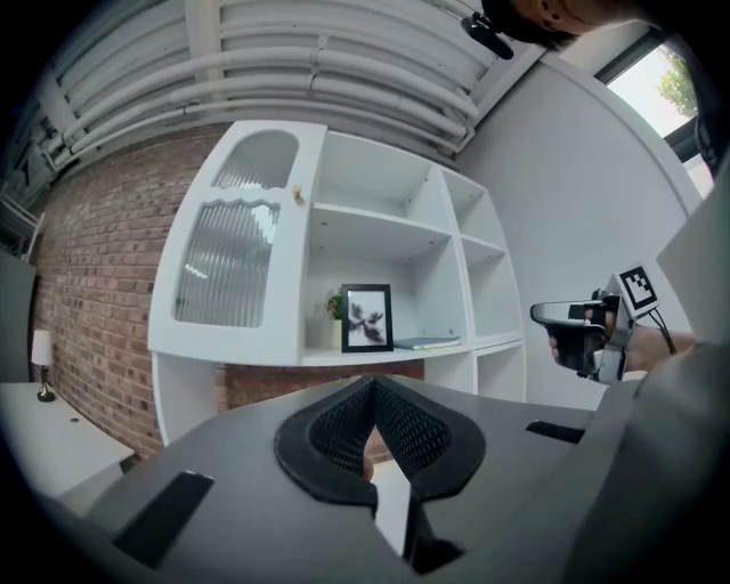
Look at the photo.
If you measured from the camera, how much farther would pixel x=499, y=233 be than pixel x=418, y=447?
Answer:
50.9 centimetres
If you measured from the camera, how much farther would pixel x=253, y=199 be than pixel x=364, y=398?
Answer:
19.7 centimetres
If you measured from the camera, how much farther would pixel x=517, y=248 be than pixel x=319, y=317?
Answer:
25.8 centimetres
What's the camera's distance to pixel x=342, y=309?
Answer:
37.4 centimetres
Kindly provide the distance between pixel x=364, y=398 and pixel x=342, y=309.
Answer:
28.8 centimetres
